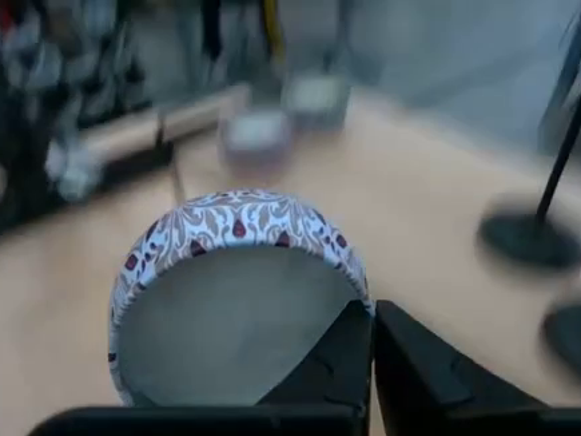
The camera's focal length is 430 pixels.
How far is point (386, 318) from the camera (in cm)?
9.0
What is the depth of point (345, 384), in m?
0.064
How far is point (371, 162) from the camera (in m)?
0.355
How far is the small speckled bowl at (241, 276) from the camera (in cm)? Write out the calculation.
Actual size ≈ 5.9 cm
Edge pixels: (113, 382), (326, 220)
Size in pixels = √((326 - 113)² + (382 - 220)²) = 268 px
Distance from the camera = focal length · actual size / size in pixels = 430 · 5.9 / 268 = 9.5 cm
